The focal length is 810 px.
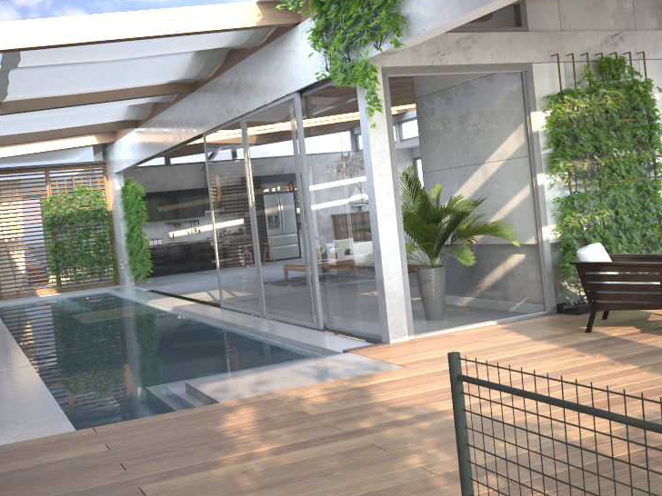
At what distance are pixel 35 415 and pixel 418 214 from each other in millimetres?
3996

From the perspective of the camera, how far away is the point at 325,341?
847 cm

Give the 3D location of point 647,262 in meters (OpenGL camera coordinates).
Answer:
(2.71, -0.12, -7.11)

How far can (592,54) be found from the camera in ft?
29.2

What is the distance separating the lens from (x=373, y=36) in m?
7.32

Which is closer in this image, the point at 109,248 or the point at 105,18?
the point at 105,18

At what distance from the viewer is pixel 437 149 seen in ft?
26.6

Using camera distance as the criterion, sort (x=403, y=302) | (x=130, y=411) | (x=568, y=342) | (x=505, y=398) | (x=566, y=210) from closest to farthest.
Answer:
1. (x=505, y=398)
2. (x=130, y=411)
3. (x=568, y=342)
4. (x=403, y=302)
5. (x=566, y=210)

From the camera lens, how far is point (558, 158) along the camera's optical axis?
27.7 ft

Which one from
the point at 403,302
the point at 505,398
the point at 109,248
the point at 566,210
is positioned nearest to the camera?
the point at 505,398

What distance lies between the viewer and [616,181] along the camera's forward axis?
8.87 metres

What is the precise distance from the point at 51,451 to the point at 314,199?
15.9 ft

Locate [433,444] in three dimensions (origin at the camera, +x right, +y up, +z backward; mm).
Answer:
(558, -1079, -4503)

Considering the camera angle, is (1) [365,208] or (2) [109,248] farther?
(2) [109,248]

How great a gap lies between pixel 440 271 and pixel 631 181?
2670 millimetres

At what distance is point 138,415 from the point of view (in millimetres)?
6164

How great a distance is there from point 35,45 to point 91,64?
2.65 m

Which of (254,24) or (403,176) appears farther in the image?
(254,24)

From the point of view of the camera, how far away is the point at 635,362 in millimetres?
6082

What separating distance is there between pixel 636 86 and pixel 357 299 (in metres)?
3.89

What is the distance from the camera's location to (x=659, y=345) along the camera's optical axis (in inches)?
259

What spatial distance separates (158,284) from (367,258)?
37.2ft

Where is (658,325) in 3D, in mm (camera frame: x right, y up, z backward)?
(2927, -692, -7446)
